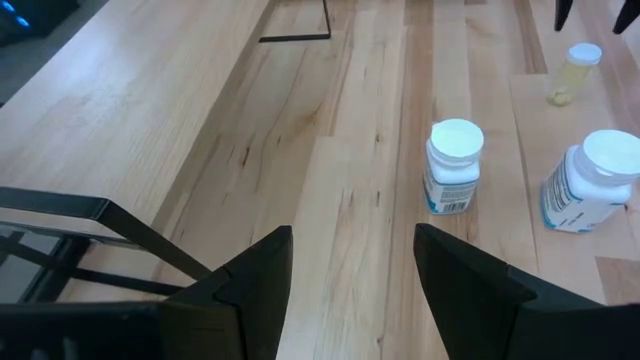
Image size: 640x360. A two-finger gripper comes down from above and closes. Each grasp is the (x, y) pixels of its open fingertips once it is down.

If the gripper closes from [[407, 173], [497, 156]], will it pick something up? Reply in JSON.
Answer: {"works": true}

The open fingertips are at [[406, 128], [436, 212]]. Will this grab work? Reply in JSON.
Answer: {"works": false, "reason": "slips"}

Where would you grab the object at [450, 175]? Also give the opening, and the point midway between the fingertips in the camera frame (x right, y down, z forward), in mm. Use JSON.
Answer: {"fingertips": [[412, 155], [493, 172]], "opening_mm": 66, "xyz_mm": [108, -17, 271]}

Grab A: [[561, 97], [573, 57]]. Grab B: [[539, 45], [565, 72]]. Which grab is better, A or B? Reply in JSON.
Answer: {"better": "A", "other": "finger_hits_object"}

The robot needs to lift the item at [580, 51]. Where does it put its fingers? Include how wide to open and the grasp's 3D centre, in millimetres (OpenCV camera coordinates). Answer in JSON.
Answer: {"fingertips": [[546, 70], [597, 84]], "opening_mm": 47, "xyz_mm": [253, -108, 327]}

